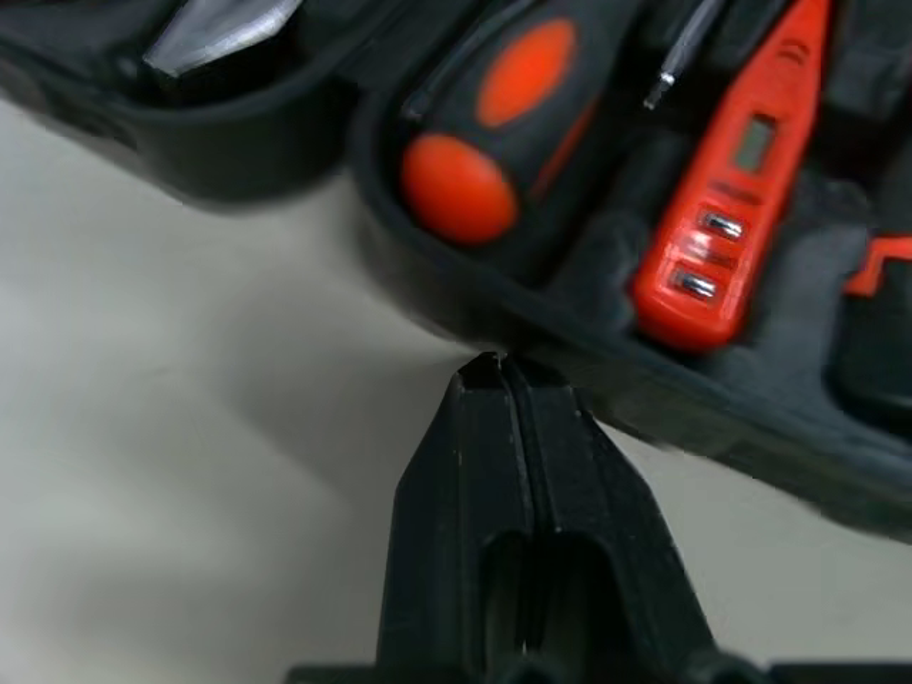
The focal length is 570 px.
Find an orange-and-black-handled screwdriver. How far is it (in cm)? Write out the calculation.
Location: (508, 120)
Endpoints: (459, 67), (579, 139)
Size in the image = √((579 - 459)² + (139 - 67)²) = 140 px
Physical size ≈ 2.5 cm
Depth = focal length × physical size / size in the image = 570 × 2.5 / 140 = 10.2 cm
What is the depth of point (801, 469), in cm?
8.5
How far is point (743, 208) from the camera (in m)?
0.098
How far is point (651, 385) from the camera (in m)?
0.086
